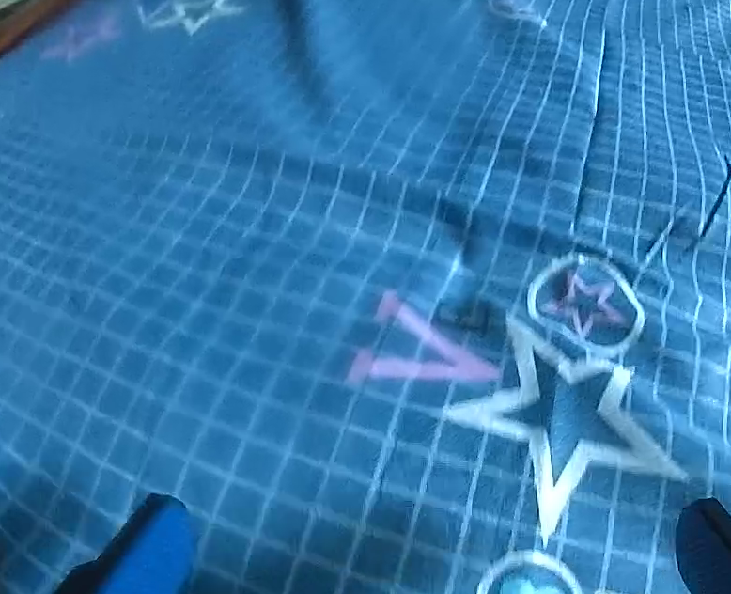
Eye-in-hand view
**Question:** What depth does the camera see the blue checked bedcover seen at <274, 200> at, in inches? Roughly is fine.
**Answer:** Approximately 8 in

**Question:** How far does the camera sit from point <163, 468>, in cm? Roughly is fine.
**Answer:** Approximately 15 cm

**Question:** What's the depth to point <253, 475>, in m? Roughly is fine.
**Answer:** Approximately 0.14 m

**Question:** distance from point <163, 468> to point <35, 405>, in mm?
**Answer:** Approximately 56 mm

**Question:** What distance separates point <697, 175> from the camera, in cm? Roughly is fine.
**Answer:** Approximately 21 cm

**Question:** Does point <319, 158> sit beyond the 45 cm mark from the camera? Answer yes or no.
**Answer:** No

